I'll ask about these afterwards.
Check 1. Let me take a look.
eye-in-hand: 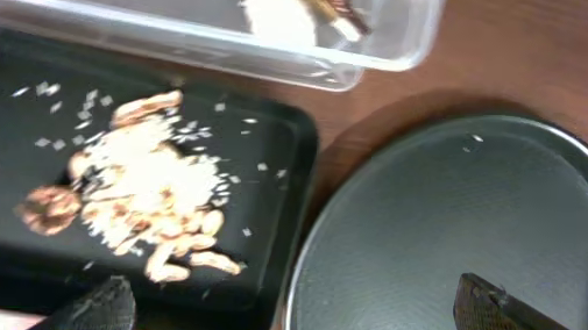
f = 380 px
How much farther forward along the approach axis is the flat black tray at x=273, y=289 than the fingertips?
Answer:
6.2 inches
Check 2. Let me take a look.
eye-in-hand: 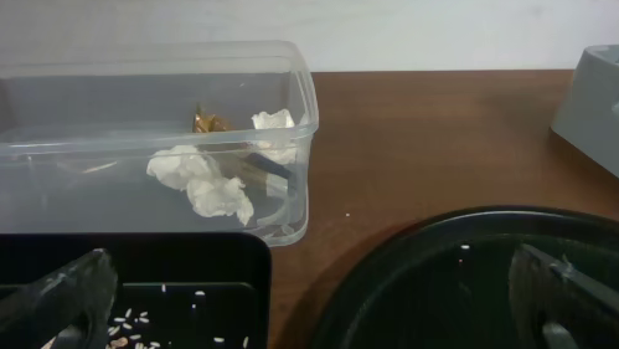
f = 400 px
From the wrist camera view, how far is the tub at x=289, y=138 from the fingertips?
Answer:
7.1 inches
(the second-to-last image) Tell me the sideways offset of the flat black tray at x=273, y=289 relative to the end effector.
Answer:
left by 0.8 inches
